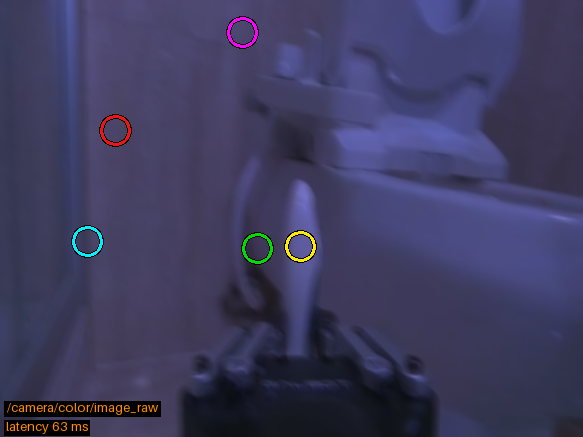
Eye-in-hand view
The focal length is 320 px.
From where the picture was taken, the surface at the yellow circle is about 0.180 metres away.
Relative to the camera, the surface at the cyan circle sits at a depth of 0.690 metres.
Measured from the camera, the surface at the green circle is 0.687 metres away.
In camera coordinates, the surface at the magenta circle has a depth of 0.767 metres.
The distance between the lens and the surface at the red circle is 0.681 metres.
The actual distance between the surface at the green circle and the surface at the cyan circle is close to 0.382 metres.
